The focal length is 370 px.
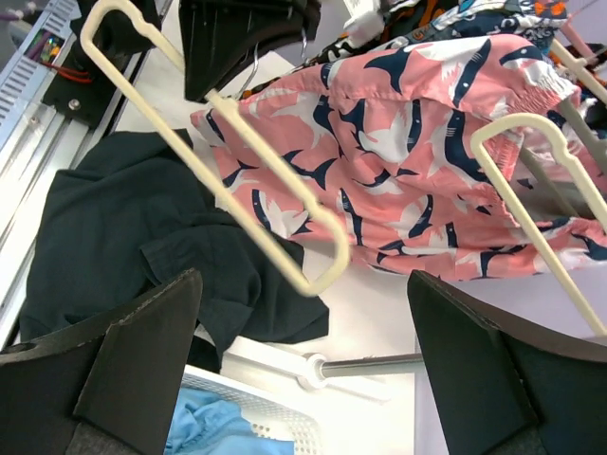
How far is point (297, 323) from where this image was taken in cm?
61.9

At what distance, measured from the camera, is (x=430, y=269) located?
576 millimetres

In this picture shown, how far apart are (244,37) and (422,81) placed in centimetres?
19.1

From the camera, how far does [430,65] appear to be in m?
0.371

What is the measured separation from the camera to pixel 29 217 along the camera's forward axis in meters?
0.447

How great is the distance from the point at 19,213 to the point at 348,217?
1.470 feet

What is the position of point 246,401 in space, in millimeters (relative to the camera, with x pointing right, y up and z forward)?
(-84, -233, 508)

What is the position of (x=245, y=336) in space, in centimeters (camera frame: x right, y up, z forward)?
(-9.5, -16.1, 56.6)

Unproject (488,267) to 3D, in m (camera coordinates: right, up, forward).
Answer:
(0.254, -0.051, 0.516)

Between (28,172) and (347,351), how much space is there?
57.3 centimetres

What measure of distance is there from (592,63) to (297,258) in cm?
51.5

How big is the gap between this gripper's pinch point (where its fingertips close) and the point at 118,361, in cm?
7.8

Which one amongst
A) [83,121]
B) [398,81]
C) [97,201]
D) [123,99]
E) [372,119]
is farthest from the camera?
[123,99]

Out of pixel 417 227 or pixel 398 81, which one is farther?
pixel 417 227

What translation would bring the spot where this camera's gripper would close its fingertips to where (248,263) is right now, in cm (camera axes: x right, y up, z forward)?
(-8.1, -2.7, 37.9)

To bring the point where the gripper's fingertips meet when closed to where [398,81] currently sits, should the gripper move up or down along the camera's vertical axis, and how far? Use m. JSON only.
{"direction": "up", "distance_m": 0.179}

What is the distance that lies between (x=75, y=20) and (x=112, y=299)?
1.174 feet

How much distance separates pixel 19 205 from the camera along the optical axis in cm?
44.4

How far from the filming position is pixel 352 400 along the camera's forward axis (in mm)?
675

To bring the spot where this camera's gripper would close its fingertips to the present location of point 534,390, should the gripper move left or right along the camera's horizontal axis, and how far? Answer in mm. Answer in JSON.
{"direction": "right", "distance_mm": 44}

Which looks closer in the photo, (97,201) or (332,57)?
(97,201)

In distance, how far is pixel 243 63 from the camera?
31.1 cm

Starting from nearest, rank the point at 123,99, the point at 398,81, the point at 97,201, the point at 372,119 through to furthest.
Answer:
the point at 398,81, the point at 372,119, the point at 97,201, the point at 123,99

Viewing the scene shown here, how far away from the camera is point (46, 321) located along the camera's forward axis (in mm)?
413

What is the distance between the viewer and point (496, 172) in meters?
0.352

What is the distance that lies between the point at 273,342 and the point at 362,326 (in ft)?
0.700
